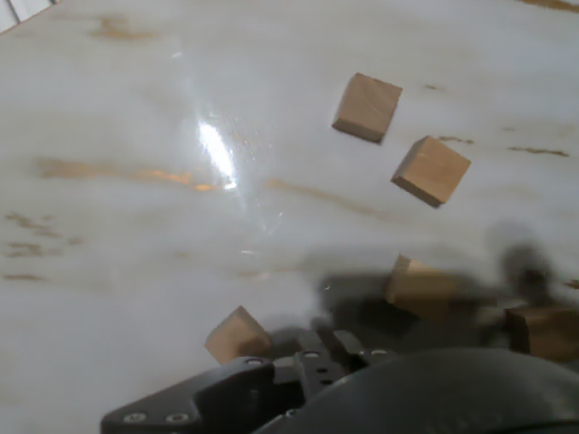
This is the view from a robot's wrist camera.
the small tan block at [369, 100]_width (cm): 3
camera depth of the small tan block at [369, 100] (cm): 32
